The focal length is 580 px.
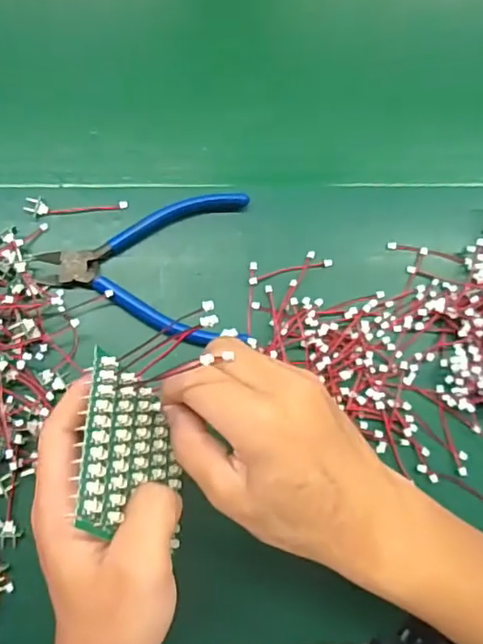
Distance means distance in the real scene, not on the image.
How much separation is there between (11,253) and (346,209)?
0.749 feet

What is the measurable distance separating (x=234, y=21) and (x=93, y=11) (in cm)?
11.0

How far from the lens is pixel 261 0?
1.526ft

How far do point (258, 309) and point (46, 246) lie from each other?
0.483ft

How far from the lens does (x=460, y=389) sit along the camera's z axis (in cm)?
38.7

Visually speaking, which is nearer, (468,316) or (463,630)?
(463,630)

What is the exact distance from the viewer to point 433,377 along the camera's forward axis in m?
0.39

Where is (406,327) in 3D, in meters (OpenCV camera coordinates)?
(0.107, 0.003, 0.395)

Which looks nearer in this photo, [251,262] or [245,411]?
[245,411]

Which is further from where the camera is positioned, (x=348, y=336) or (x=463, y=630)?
(x=348, y=336)

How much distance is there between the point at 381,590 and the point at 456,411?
161 mm

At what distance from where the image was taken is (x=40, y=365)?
359 millimetres

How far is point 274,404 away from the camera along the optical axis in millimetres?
248

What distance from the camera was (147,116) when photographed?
42.2 cm

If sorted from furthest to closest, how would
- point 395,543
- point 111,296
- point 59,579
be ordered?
point 111,296
point 395,543
point 59,579

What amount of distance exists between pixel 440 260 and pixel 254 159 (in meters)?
0.15

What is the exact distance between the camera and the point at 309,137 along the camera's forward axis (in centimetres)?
42.9

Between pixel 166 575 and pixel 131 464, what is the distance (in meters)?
0.05

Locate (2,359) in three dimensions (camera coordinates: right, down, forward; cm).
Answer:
(-14.8, 2.3, 34.2)

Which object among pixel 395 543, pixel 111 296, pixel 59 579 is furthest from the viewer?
pixel 111 296

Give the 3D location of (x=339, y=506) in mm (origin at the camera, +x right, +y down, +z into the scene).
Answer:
(41, 79, 255)

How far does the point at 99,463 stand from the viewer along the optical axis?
243mm

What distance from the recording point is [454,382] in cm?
38.9
